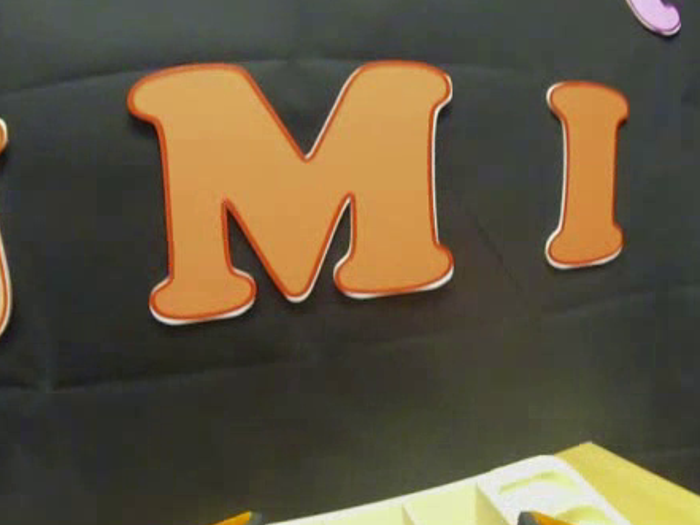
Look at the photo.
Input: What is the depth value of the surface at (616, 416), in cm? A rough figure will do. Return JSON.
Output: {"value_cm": 76}
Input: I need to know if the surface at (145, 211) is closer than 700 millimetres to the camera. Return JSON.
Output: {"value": true}
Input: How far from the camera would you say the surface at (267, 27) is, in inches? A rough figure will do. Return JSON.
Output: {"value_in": 22}
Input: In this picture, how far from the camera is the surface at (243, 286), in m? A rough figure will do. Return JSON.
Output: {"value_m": 0.58}
